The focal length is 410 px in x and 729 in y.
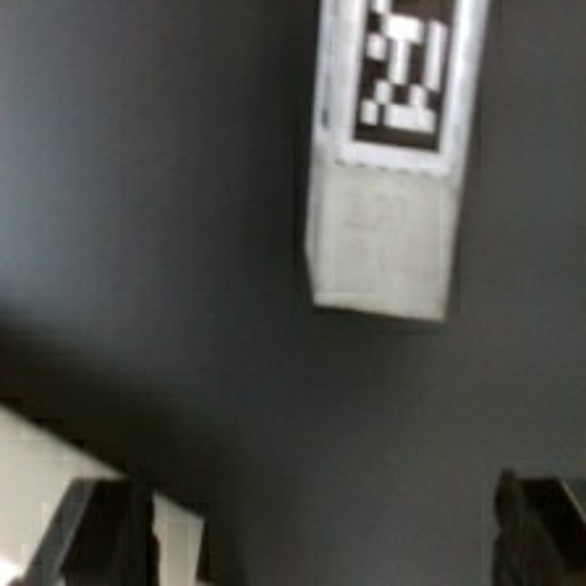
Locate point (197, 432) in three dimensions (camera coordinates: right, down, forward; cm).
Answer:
(-3.1, 2.6, 13.0)

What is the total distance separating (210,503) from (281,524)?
2.4cm

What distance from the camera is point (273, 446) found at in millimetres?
133

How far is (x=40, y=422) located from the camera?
126 mm

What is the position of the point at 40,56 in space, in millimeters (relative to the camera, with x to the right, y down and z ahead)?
(-68, -35, 109)

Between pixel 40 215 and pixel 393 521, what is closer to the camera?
pixel 40 215

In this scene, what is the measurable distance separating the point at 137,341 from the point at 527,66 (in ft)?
0.40

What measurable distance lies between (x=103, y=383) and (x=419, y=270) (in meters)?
0.09

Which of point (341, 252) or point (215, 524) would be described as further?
point (215, 524)

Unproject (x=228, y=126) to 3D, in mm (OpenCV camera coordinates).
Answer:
(-19, -25, 115)

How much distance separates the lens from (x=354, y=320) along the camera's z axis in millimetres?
128

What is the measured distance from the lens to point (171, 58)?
0.366 feet

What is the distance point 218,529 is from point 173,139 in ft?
0.24

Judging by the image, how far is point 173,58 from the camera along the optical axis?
11.2cm

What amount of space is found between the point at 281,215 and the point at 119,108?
47 millimetres

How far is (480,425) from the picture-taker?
0.14 m

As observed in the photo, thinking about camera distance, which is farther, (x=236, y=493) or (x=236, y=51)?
(x=236, y=493)

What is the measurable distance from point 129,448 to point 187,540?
0.080ft

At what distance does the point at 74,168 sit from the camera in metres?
0.12

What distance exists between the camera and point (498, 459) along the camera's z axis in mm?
139

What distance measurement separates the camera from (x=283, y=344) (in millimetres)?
127
